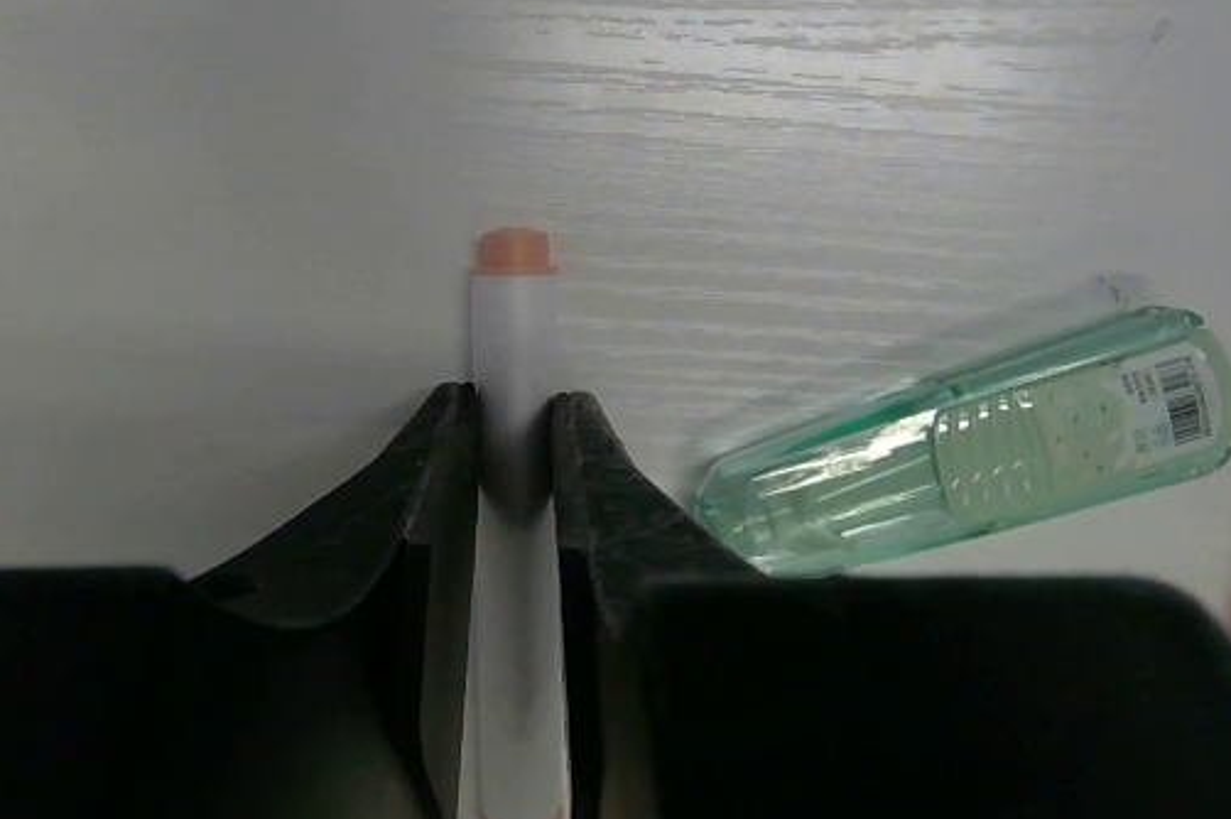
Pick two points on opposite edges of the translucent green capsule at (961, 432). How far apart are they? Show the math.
True span ≈ 2.5 cm
Endpoints: (945, 373), (989, 533)
Apparent span = √((989 - 945)² + (533 - 373)²) = 166 px
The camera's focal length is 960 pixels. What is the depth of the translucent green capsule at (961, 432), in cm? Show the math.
Distance from the camera = focal length · true span / apparent span = 960 · 2.5 / 166 = 14.5 cm
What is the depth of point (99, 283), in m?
0.146
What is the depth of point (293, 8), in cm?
14.6
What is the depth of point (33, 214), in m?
0.145
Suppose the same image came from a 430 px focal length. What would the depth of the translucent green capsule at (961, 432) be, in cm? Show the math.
Distance from the camera = focal length · true span / apparent span = 430 · 2.5 / 166 = 6.5 cm
